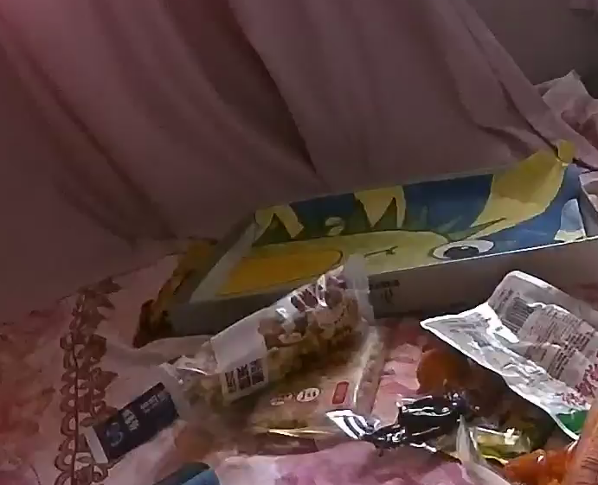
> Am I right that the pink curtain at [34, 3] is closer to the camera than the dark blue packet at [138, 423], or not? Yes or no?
No.
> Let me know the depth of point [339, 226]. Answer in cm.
Point [339, 226] sits about 70cm away.
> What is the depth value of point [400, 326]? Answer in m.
0.47m or so.
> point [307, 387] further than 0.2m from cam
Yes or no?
Yes.
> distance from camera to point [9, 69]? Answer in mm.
I'd say 731mm.
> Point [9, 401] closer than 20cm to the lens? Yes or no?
No.
